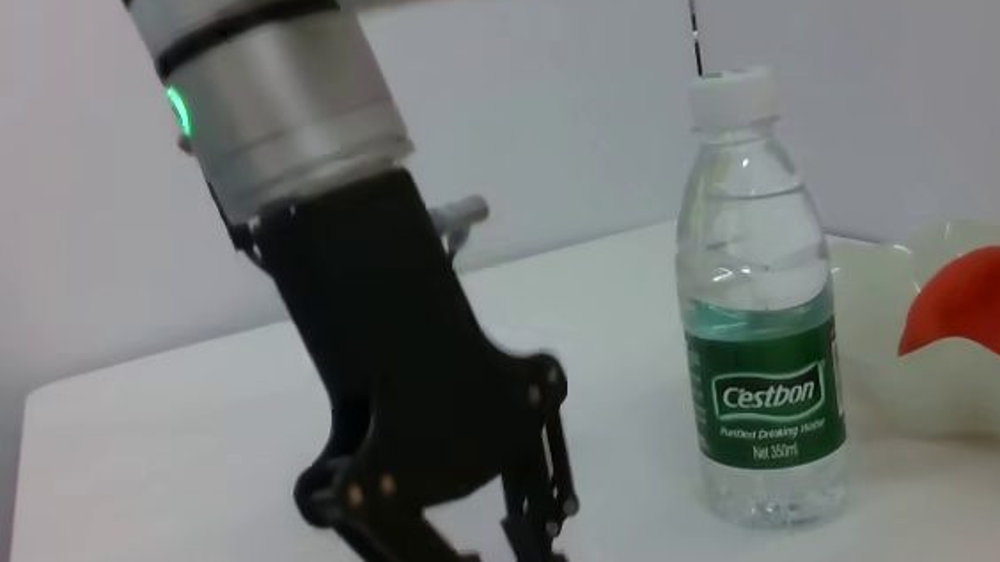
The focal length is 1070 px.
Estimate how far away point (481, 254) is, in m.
0.954
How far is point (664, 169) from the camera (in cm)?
100.9
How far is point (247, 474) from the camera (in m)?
0.570
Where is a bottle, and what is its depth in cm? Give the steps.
Pixel: (754, 270)
Opposite edges: (726, 75), (786, 525)
Apparent span = √((786 - 726)² + (525 - 75)²) = 454 px
Real span ≈ 17.5 cm
Distance = focal length · real span / apparent span = 1070 · 17.5 / 454 = 41.2 cm
